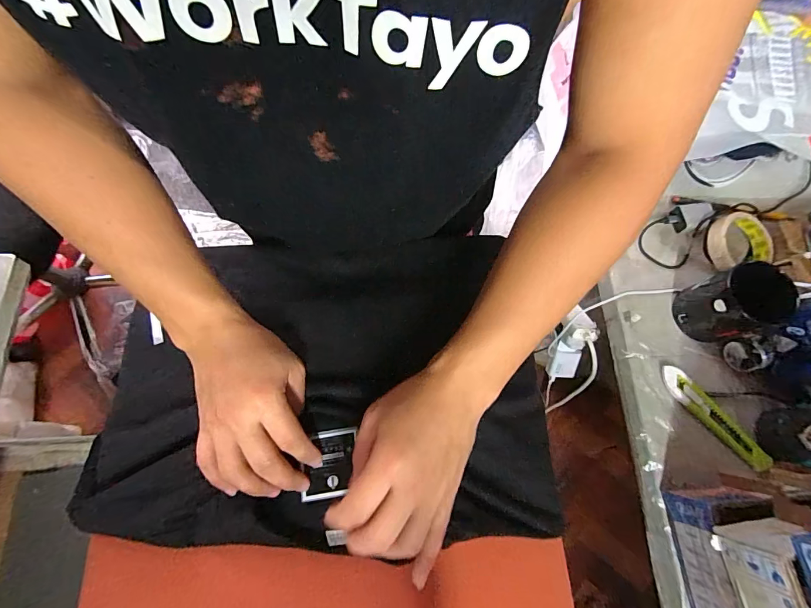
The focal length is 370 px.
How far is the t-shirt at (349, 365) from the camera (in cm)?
35.8
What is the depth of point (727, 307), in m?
0.431
